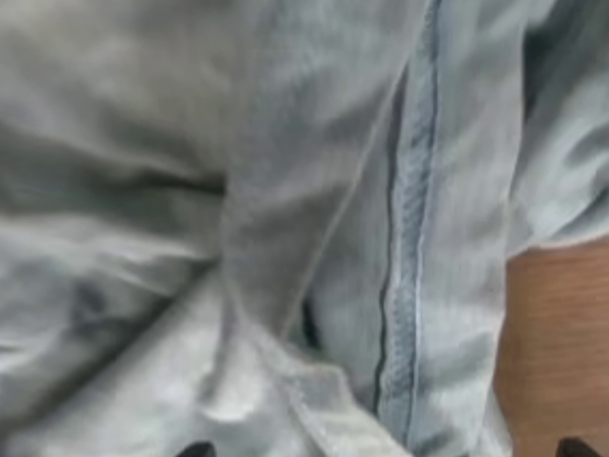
how far is the surface at x=361, y=395 from the surface at x=266, y=123 in real life
5.7 centimetres
Does the surface at x=470, y=110 appear deeper in the image than the surface at x=466, y=408?
No
What distance is the surface at x=206, y=262 from the camera at?
14.9 centimetres
Do you think the surface at x=142, y=151 or the surface at x=266, y=123 is closer to the camera?
The surface at x=266, y=123
Estimate the distance from the camera to the surface at x=361, y=395.
13.9 centimetres
